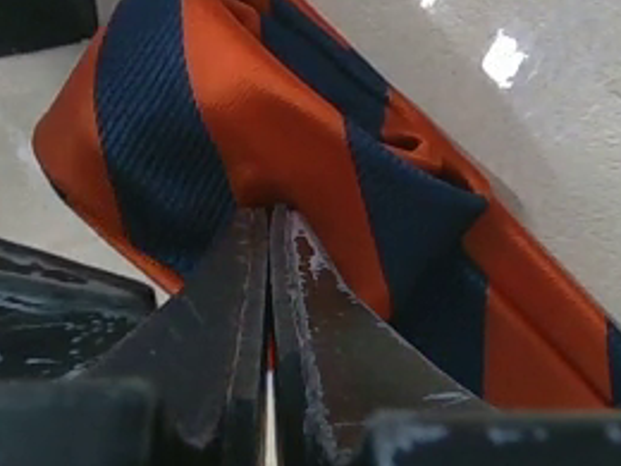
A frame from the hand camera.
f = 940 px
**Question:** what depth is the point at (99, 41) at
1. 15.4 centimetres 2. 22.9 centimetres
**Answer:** 1

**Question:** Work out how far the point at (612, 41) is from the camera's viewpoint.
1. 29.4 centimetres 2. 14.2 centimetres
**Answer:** 2

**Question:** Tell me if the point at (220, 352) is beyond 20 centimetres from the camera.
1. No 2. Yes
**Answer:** 1

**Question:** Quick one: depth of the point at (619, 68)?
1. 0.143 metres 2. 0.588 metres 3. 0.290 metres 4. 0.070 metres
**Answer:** 1

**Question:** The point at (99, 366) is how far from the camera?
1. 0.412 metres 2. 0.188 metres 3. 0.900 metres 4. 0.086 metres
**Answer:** 4

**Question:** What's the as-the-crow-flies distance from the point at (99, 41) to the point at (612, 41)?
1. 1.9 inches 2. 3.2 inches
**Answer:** 2

